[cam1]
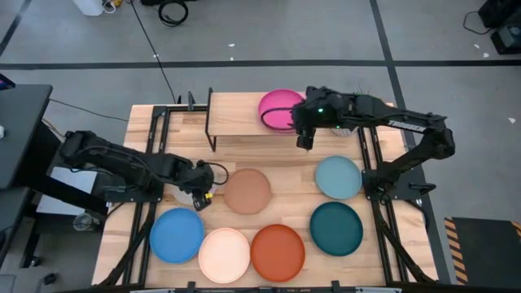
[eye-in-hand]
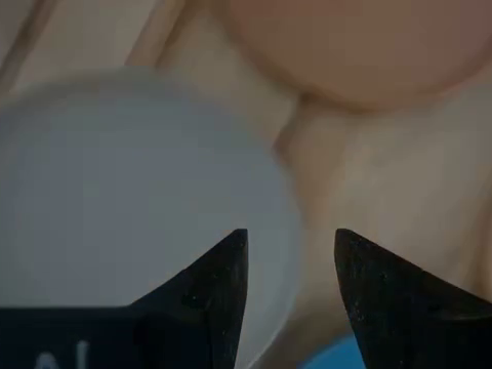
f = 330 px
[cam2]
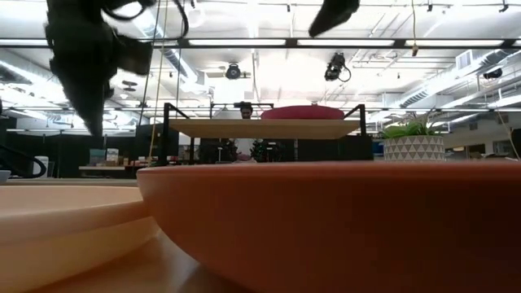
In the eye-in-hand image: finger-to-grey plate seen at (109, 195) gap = 4.7 in
